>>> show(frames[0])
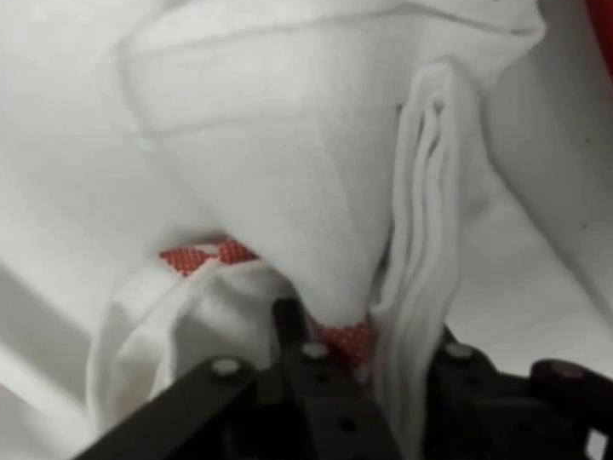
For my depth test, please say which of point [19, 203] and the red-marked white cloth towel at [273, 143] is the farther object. point [19, 203]
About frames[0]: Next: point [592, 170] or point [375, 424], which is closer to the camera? point [375, 424]
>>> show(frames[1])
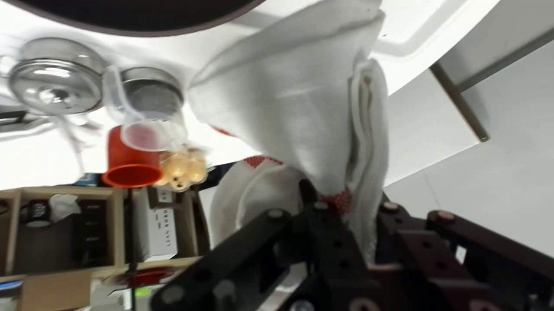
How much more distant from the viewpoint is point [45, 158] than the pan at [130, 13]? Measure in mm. ~172mm
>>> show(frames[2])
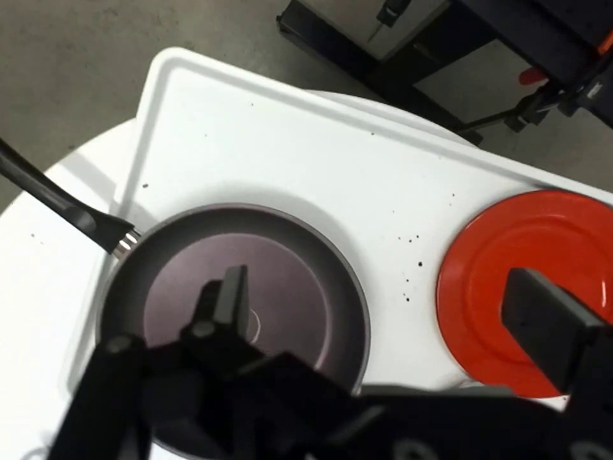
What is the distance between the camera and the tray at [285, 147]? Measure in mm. ~570mm
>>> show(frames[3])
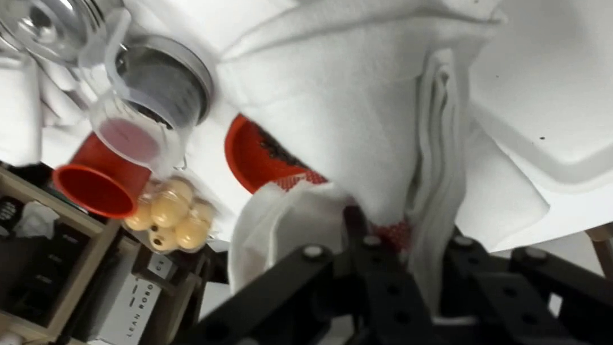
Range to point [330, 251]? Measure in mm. ~122mm
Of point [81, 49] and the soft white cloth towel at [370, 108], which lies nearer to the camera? the soft white cloth towel at [370, 108]
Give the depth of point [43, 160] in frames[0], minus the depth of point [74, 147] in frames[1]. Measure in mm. -301mm
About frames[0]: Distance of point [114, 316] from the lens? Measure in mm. ~167mm
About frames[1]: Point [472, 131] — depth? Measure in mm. ~987mm
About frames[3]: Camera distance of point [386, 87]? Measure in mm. ~141mm
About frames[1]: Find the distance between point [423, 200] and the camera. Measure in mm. ~1227mm
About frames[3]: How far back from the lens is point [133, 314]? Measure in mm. ~1399mm
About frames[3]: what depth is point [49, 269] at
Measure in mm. ~1481mm
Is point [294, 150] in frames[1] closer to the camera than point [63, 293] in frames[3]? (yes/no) yes
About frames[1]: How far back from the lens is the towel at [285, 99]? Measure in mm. ~140mm
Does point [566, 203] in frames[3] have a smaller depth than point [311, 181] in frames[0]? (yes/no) no
